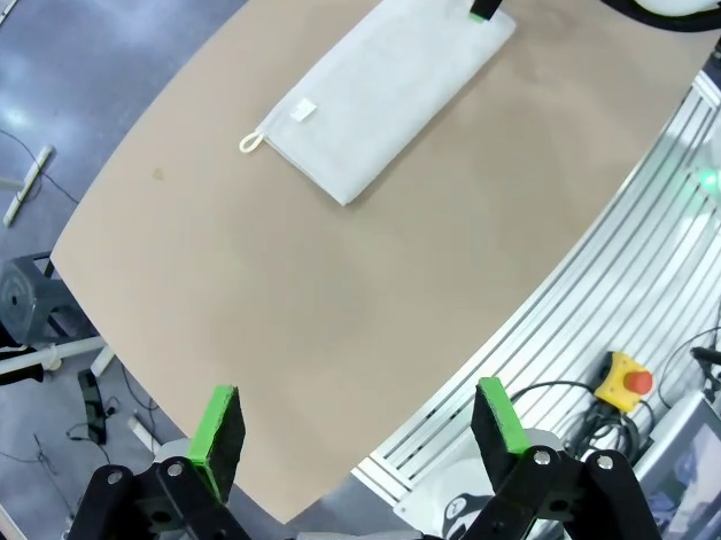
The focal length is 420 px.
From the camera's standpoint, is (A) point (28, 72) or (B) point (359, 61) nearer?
(B) point (359, 61)

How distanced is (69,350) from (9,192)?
113.8cm

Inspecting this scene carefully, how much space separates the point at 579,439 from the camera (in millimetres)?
602

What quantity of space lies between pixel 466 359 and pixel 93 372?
1.650 metres

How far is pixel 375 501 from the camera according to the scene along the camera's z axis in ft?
4.616

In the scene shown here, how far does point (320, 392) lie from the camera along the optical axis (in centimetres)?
53.2

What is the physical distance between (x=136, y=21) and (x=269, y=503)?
206.9 cm

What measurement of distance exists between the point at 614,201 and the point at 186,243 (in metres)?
0.687

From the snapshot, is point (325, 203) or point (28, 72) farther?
point (28, 72)

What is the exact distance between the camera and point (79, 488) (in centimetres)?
158.2

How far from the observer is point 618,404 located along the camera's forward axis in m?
0.555

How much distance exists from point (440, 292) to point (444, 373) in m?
0.103

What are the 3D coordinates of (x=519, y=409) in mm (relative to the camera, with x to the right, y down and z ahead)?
(265, 232, 633)

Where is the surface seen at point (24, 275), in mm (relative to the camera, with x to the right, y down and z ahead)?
(-1180, 13, 1127)

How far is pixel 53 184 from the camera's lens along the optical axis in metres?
1.582

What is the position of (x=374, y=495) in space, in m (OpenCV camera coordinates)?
(0.055, 0.847, 1.407)

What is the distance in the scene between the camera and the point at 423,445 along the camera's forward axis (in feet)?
2.145

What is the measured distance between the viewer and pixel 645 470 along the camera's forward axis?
0.545m

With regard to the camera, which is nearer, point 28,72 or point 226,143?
point 226,143

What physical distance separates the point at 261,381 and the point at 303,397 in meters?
0.062

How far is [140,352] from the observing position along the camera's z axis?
1.852 feet

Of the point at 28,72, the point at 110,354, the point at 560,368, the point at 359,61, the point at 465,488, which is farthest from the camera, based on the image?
the point at 28,72

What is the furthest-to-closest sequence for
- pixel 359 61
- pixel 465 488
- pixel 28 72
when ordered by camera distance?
pixel 28 72
pixel 465 488
pixel 359 61
